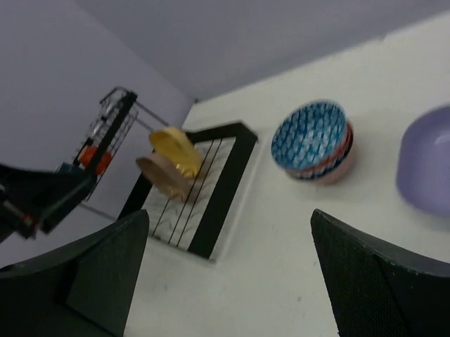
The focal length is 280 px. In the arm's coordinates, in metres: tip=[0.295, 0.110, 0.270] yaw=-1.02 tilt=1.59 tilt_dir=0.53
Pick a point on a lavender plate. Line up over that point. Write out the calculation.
Lavender plate: at (424, 161)
Spot straight below the gripper: (401, 305)
Offset right in the picture: about 0.088 m
Offset up in the picture: about 0.150 m
Picture right, in the arm's axes = (cos(yaw), sin(yaw)) = (cos(-1.02), sin(-1.02)) = (0.523, -0.852)
Picture up, in the arm's axes = (-sin(yaw), cos(yaw)) = (0.852, 0.523)
Move = offset right * picture right + offset up * picture up = 0.088 * (0.523, -0.852) + 0.150 * (0.852, 0.523) = (0.174, 0.003) m
New position = tip + move = (0.295, 0.110) + (0.174, 0.003) = (0.469, 0.113) m
Length of the move = sqrt(0.174^2 + 0.003^2) = 0.174 m
Lined up to begin with (within 0.02 m)? 0.174 >= 0.02, so no
